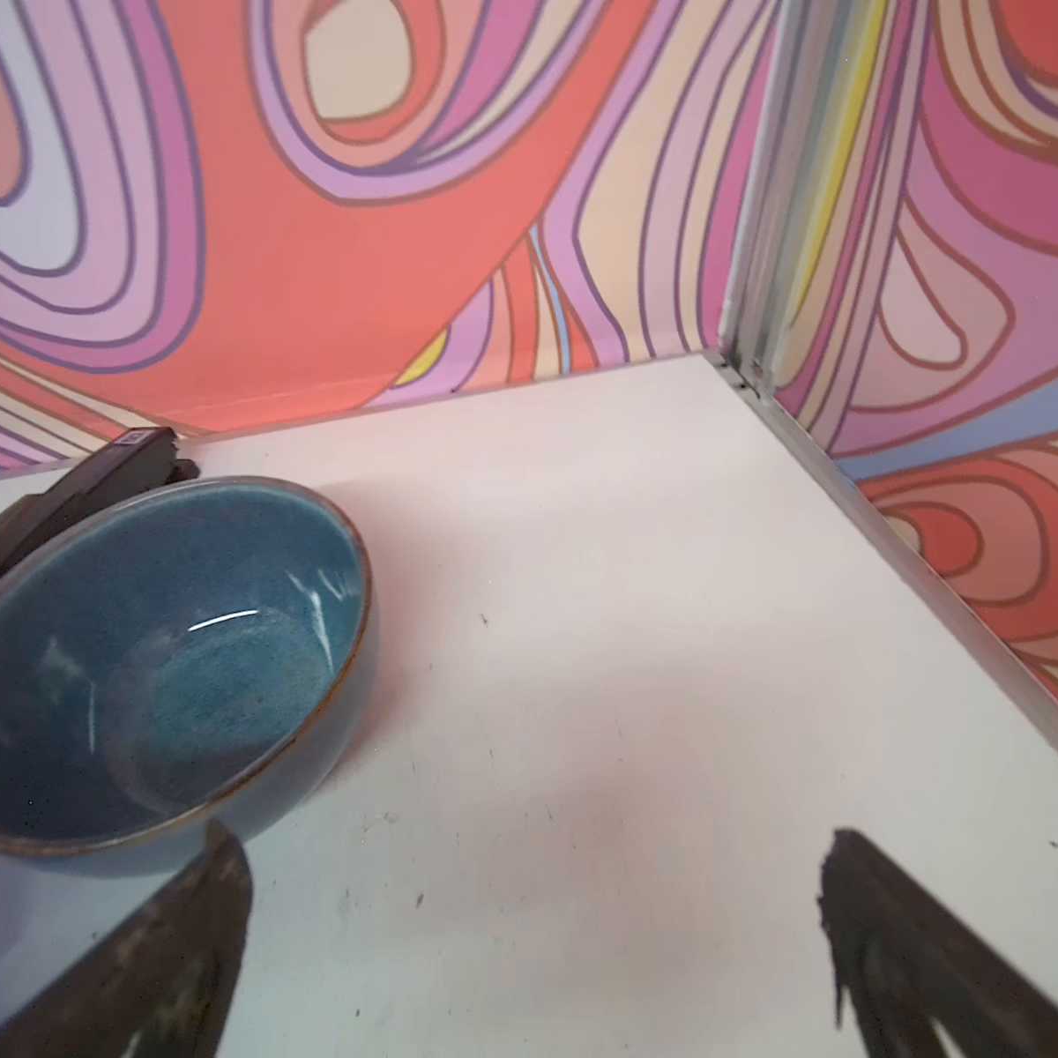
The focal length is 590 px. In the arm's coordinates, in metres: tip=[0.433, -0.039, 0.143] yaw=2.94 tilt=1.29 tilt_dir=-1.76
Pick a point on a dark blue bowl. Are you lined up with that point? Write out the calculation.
Dark blue bowl: pixel (138, 668)
Where the gripper would land, going straight down: (552, 1026)
Error right in the picture ≈ -0.175 m
Error up in the picture ≈ 0.115 m
Picture right, in the arm's axes = (cos(yaw), sin(yaw)) = (cos(2.94), sin(2.94)) = (-0.980, 0.200)
Picture up, in the arm's axes = (-sin(yaw), cos(yaw)) = (-0.200, -0.980)
Move = error right × picture right + error up × picture up = -0.175 × (-0.980, 0.200) + 0.115 × (-0.200, -0.980) = (0.148, -0.148) m
Goal = tip + move = (0.433, -0.039) + (0.148, -0.148) = (0.581, -0.187) m
Length of the move = √(0.148² + (-0.148)²) = 0.209 m
Lined up (within 0.02 m)? 0.209 ≥ 0.02, so no
